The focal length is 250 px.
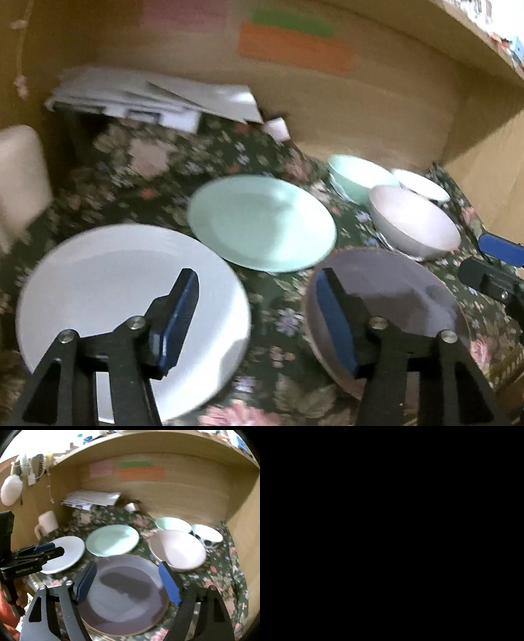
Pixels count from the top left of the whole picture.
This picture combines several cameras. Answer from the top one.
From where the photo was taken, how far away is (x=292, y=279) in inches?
9.87

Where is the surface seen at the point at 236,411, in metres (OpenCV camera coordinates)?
(-0.017, 0.138, 0.135)

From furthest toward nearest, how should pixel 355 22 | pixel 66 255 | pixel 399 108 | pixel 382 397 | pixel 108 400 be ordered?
pixel 399 108 > pixel 355 22 > pixel 66 255 > pixel 108 400 > pixel 382 397

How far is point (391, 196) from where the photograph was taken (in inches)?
14.66

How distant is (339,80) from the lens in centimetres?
40.7

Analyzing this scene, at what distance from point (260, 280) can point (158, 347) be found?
18.3cm

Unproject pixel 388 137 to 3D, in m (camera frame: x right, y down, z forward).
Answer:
(0.275, -0.163, 0.483)

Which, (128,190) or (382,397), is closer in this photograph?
(382,397)

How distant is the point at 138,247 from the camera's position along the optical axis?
0.231m

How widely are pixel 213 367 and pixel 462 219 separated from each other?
0.555m

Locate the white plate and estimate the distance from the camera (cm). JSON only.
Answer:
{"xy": [110, 300], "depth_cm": 18.3}

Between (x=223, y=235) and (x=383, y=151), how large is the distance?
412 millimetres

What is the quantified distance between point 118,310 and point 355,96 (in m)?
0.499

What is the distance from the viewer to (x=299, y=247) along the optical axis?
11.67 inches

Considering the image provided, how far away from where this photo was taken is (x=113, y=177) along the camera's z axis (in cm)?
29.0

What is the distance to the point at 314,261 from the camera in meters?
0.263

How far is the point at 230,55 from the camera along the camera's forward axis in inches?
14.37

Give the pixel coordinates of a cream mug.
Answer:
[8,185]

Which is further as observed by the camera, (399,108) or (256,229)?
(399,108)
